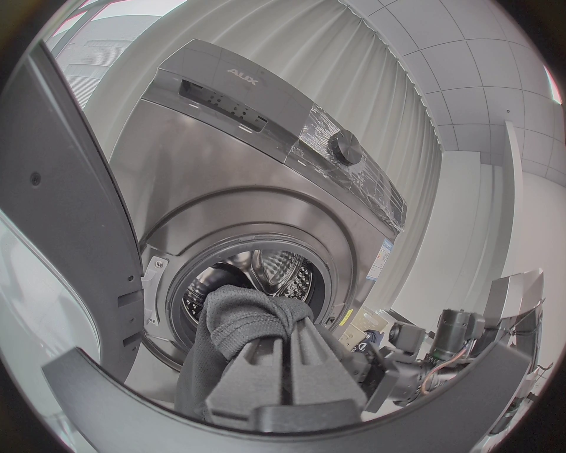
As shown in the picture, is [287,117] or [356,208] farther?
[356,208]

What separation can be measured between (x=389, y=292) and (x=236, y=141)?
2311mm

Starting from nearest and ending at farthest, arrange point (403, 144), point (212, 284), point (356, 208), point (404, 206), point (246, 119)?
1. point (246, 119)
2. point (356, 208)
3. point (404, 206)
4. point (212, 284)
5. point (403, 144)

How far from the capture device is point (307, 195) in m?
0.222

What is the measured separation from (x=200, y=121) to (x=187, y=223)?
4.95 inches

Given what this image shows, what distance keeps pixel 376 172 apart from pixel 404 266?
2.080m

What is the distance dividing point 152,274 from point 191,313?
0.560ft

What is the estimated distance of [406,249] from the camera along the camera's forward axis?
154.8 cm

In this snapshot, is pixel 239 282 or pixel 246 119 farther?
pixel 239 282

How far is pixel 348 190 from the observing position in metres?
0.244

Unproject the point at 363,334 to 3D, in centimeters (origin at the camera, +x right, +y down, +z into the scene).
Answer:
(34.0, 46.0, 51.7)

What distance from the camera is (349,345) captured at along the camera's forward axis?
54.1 centimetres

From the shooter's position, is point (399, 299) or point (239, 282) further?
point (399, 299)

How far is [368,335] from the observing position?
500 millimetres

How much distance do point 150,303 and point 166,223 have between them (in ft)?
0.431

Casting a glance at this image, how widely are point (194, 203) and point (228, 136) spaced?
0.297ft

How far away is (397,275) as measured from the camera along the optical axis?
1.634 metres

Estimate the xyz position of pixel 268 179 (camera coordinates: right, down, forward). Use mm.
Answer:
(-18, -62, 194)

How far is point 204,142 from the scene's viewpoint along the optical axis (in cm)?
15.4

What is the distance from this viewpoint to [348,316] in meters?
0.352

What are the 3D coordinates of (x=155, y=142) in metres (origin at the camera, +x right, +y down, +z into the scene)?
(-0.148, -0.098, 0.132)

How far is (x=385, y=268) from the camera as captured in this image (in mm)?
1419

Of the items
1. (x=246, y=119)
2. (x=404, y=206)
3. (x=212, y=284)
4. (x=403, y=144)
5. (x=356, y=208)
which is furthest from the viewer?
(x=403, y=144)
